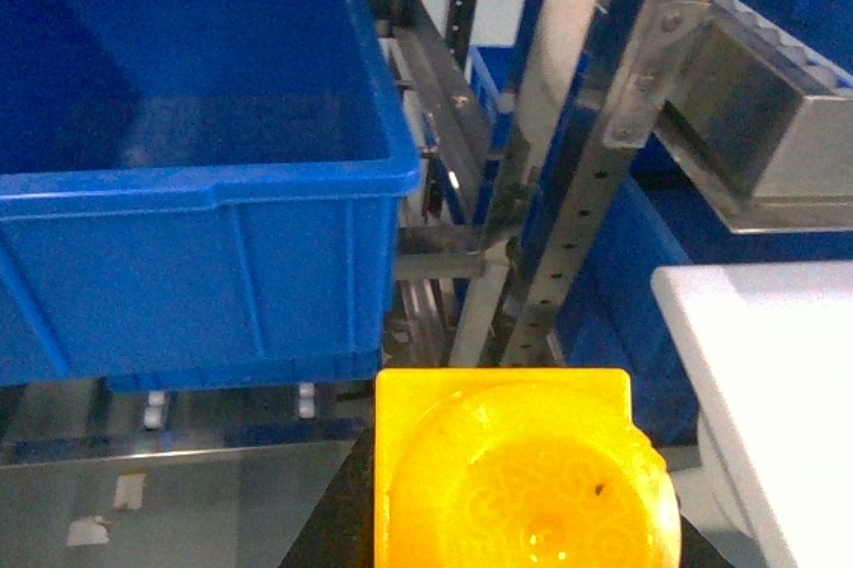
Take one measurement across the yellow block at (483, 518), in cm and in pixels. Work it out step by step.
Real span ≈ 3.3 cm
Edge pixels: (374, 518), (679, 518)
Apparent span = 679 - 374 = 305 px
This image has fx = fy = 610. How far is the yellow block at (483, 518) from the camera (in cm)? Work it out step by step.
Distance from the camera = focal length * real span / apparent span = 610 * 3.3 / 305 = 6.6 cm
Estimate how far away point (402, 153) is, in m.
0.351
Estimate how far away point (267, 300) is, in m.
0.385
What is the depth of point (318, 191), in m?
0.329
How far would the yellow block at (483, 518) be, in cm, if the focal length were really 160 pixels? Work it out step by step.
Distance from the camera = focal length * real span / apparent span = 160 * 3.3 / 305 = 1.7 cm
